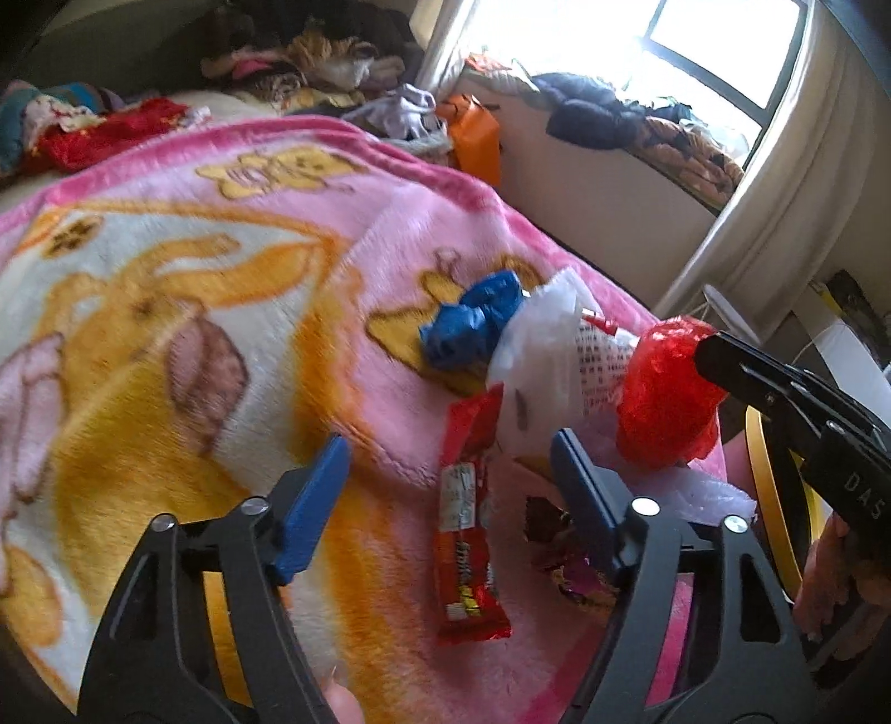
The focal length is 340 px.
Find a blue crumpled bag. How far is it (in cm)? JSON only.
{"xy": [474, 328], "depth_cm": 18.2}
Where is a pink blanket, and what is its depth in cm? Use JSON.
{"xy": [167, 333], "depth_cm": 14.4}
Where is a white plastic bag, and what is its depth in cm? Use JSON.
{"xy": [557, 356], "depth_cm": 14.5}
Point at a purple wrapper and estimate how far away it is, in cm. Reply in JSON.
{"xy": [562, 557], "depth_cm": 13.0}
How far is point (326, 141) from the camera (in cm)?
44.7
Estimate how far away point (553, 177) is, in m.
1.36
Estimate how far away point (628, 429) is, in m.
0.13
